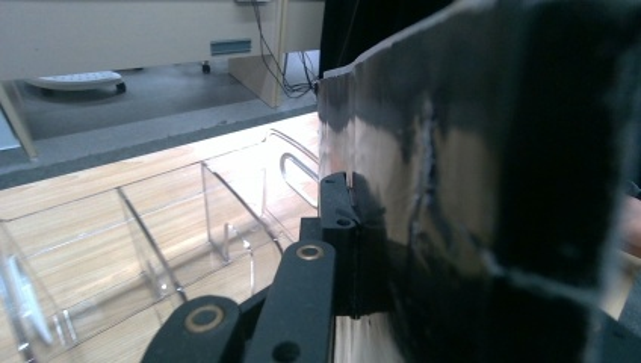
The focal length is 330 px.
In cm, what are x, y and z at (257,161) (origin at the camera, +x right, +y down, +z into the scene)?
(-7.5, -2.4, 39.0)

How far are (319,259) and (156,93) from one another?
2.178 meters

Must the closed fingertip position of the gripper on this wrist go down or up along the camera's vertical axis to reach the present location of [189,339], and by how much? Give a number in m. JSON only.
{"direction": "down", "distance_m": 0.018}

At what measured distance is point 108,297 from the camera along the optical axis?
0.338 meters

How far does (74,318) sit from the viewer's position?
12.51 inches

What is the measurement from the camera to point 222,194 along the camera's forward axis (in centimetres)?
34.2

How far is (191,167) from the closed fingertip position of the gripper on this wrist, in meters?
0.262

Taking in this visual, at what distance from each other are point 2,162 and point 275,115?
1234 mm

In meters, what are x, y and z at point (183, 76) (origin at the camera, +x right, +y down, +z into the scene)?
(-0.916, -0.702, 2.177)

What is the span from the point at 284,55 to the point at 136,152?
96.9cm

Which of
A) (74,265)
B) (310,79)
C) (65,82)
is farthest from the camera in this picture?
(310,79)

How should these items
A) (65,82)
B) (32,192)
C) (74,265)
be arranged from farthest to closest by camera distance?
(65,82) → (32,192) → (74,265)

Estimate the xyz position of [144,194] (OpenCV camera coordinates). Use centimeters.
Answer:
(-16.9, 1.2, 31.2)

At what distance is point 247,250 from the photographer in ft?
1.339

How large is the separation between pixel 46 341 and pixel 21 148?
154.3cm

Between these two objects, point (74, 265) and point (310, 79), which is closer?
point (74, 265)

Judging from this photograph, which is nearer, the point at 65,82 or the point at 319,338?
the point at 319,338

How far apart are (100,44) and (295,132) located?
113.1 centimetres

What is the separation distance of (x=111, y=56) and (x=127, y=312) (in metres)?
1.363

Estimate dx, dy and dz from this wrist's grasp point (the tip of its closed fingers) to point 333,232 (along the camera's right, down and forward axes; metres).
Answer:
(-0.006, 0.006, -0.028)

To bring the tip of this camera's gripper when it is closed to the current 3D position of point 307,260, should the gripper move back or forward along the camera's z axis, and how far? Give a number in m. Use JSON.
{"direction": "back", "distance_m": 0.042}

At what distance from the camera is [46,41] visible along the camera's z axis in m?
1.177

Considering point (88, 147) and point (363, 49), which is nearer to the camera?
point (88, 147)

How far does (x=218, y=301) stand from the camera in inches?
2.42

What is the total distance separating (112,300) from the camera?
1.105 feet

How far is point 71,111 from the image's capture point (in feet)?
5.430

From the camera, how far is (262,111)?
1.973 metres
